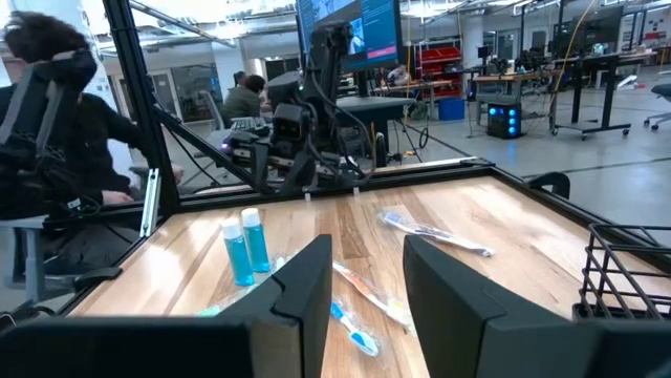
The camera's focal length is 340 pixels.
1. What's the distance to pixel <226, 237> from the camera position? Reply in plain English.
0.432 m from the camera.
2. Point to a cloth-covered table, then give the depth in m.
I don't see any cloth-covered table in this image.
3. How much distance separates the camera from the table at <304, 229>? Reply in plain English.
Its depth is about 0.607 m.
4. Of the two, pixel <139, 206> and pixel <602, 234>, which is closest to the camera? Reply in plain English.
Pixel <602, 234> is nearer the lens.
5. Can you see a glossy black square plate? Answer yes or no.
no
